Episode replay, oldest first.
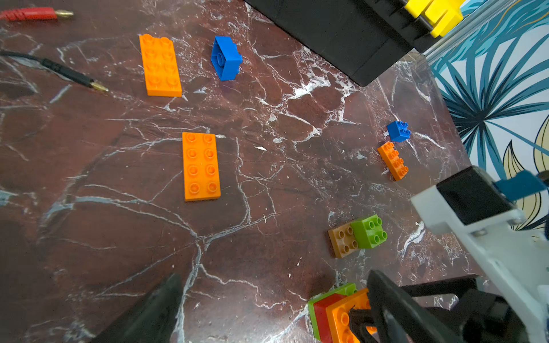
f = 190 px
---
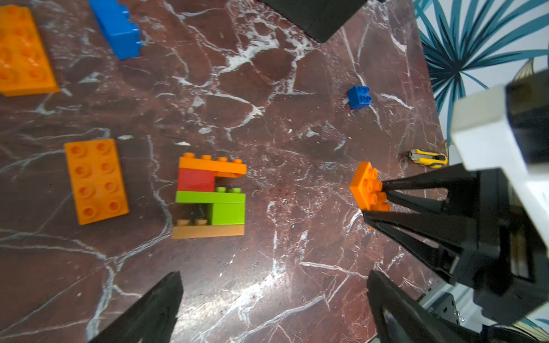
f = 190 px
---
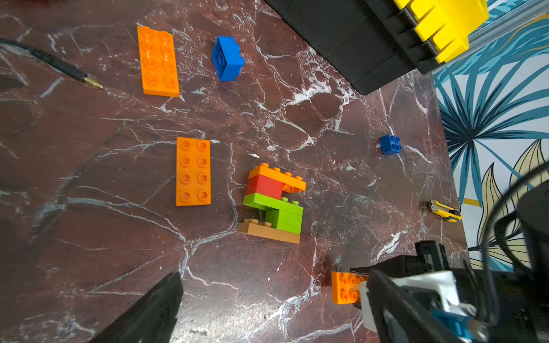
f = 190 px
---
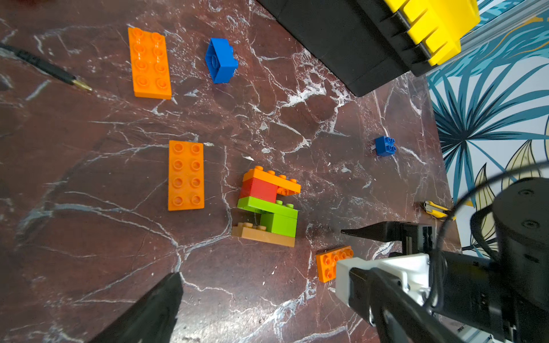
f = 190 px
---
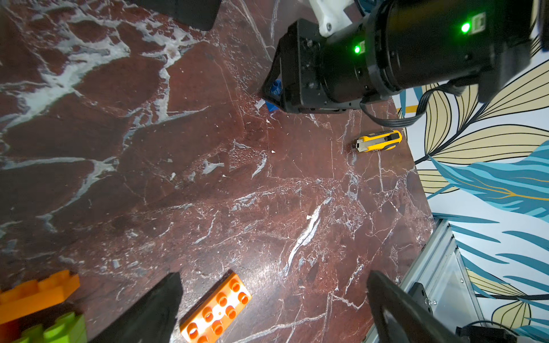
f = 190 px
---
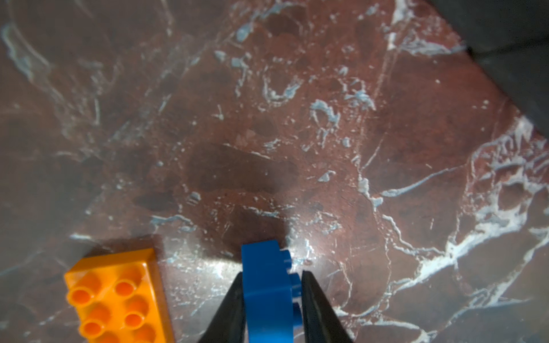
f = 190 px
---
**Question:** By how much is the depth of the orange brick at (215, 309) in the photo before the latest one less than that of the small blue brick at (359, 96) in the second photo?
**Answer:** 5.1 in

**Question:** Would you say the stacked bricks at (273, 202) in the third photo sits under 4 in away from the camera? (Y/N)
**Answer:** N

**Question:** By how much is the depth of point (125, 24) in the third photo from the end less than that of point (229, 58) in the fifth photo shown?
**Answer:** 2.1 in

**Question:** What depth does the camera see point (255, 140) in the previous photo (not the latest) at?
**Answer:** about 9.9 in

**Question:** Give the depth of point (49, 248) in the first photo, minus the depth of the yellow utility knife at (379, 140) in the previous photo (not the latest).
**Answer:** -9.6 in

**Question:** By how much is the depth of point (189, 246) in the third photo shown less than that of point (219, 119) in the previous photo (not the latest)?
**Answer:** 1.7 in

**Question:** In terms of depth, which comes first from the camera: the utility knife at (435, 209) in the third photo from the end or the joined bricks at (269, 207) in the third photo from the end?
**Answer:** the joined bricks

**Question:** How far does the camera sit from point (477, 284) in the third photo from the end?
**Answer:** about 6.4 in

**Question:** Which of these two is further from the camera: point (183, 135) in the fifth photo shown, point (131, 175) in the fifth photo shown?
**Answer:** point (183, 135) in the fifth photo shown

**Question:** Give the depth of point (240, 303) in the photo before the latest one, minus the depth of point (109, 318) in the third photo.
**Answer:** 1.8 in

